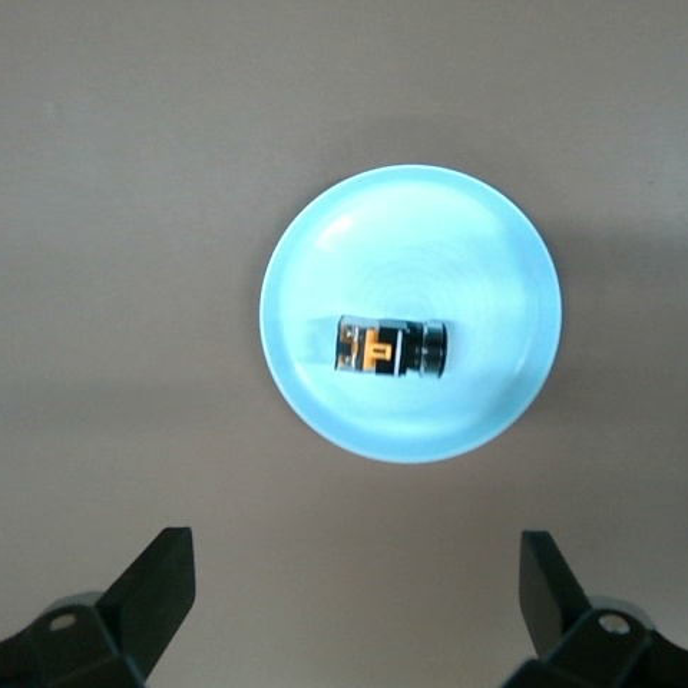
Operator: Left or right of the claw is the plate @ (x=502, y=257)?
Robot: My answer: right.
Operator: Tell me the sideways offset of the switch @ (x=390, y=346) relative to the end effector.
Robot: Looks like 0.4 inches right.
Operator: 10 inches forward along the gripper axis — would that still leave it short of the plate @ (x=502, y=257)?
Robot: No
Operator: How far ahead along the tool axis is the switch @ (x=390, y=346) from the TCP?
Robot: The switch @ (x=390, y=346) is 6.6 inches ahead.
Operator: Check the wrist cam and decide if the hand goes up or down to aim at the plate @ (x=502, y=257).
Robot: Up, toward the plate @ (x=502, y=257).
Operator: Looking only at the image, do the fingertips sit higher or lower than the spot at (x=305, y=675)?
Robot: The fingertips are higher in the image.
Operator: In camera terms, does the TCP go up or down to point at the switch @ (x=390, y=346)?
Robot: Head up to aim at the switch @ (x=390, y=346).
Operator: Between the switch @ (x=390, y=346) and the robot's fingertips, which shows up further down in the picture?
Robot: In the picture, the robot's fingertips appear further down.
